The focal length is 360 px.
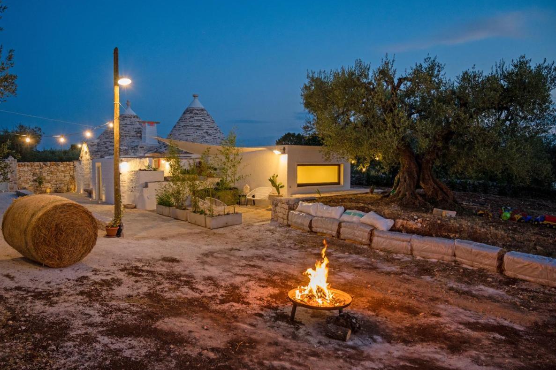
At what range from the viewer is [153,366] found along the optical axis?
3.42 m

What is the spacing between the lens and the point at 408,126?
39.3ft

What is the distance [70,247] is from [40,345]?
2.91m

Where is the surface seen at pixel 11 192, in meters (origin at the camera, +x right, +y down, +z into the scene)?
(-14.86, 0.41, 19.55)

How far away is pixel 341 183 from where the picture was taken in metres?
19.5

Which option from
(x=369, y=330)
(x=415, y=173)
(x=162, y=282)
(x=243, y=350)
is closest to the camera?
(x=243, y=350)

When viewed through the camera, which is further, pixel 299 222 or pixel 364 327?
pixel 299 222

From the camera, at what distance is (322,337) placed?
434 centimetres

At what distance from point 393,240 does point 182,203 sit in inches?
323

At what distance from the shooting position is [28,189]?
21215 mm

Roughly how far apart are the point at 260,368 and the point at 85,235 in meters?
4.55

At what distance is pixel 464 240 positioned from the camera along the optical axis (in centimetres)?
819

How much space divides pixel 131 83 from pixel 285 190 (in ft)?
29.1

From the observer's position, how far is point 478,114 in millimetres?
11630

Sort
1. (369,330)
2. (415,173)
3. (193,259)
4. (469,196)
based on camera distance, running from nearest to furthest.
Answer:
(369,330) < (193,259) < (415,173) < (469,196)

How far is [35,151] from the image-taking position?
34347mm

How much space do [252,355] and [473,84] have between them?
11.6 m

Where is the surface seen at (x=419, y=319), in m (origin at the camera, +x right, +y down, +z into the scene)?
(1.93, 1.85, 4.91)

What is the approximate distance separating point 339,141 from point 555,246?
6.82 metres

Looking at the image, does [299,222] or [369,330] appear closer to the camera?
[369,330]

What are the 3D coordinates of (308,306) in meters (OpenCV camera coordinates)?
(0.39, 1.55, 4.54)

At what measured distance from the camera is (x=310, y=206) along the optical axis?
1130 cm
